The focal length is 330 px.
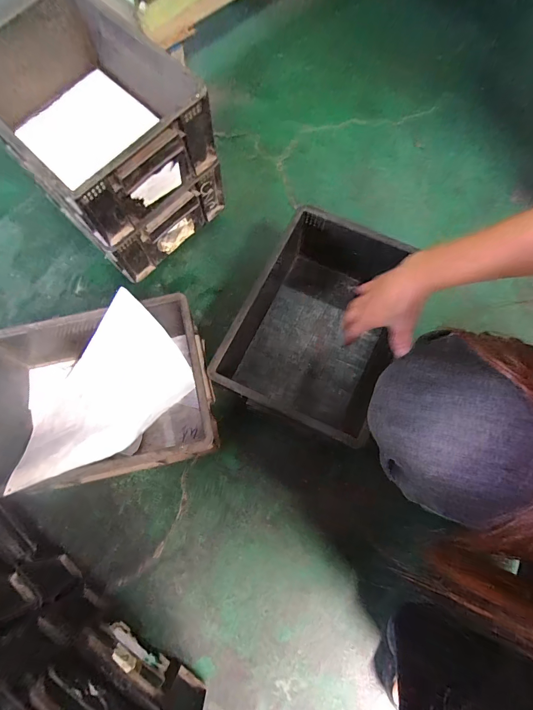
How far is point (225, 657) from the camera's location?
0.441 meters

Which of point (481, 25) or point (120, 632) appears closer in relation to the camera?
point (120, 632)

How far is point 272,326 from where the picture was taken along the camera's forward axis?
63.1 cm

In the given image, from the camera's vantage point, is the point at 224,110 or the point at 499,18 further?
the point at 499,18

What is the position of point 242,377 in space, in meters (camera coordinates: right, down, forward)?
(-0.044, 0.045, 0.590)

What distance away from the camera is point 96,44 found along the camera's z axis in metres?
0.630

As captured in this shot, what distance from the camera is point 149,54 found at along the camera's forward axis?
0.536 m

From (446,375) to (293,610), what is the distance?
0.459 m

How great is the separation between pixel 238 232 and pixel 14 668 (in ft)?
2.378

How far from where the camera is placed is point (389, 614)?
1.512ft

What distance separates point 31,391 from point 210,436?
370 mm

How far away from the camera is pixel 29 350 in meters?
0.551

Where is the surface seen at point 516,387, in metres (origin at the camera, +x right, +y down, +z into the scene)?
(0.144, 0.021, 0.197)

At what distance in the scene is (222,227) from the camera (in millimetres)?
702

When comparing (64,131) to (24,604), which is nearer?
(24,604)

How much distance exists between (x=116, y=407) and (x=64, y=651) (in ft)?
0.981

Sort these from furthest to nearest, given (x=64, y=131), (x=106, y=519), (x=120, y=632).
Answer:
(x=64, y=131), (x=106, y=519), (x=120, y=632)

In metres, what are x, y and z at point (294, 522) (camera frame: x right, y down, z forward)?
(0.045, 0.275, 0.513)

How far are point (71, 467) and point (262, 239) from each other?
0.550 m

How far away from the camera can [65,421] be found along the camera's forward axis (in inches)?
20.36

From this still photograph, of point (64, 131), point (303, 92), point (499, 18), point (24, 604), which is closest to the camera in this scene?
point (24, 604)

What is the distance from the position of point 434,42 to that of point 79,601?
5.283ft

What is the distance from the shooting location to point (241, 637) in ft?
1.480
